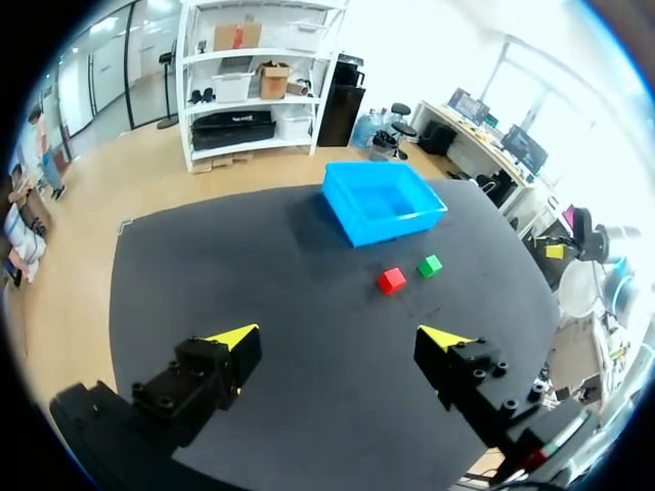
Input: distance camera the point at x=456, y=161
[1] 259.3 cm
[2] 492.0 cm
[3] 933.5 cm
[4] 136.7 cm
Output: 1
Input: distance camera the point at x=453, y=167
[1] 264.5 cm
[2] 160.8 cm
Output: 1
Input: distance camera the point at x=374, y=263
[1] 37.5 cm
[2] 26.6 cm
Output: 1
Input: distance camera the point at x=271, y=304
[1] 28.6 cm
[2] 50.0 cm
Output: 1
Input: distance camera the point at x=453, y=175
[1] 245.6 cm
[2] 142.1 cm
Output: 1
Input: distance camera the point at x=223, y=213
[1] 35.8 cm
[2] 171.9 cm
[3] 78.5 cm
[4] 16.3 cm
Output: 1
